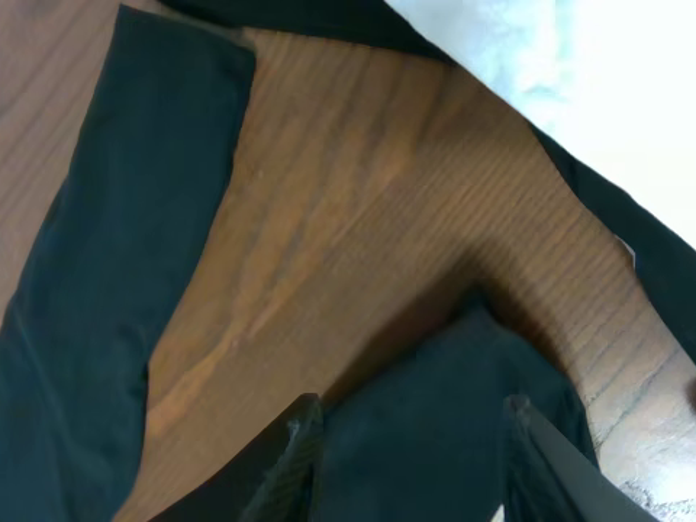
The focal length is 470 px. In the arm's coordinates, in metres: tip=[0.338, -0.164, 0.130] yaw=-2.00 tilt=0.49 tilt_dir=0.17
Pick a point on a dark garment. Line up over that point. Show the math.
Dark garment: pixel (47, 444)
Spot straight below the gripper: (497, 325)
Offset right in the image ≈ -0.309 m
Offset up in the image ≈ -0.099 m
Image right, in the arm's axes = (cos(yaw), sin(yaw)) = (cos(-2.00), sin(-2.00)) = (-0.416, -0.909)
Image up, in the arm's axes = (-sin(yaw), cos(yaw)) = (0.909, -0.416)
Move = offset right * image right + offset up * image up = -0.309 * (-0.416, -0.909) + (-0.099) * (0.909, -0.416) = (0.039, 0.322) m
New position = tip + move = (0.338, -0.164) + (0.039, 0.322) = (0.377, 0.158) m
Distance to move = sqrt(0.039^2 + 0.322^2) = 0.324 m
Already lined up (within 0.02 m)? 0.324 >= 0.02, so no
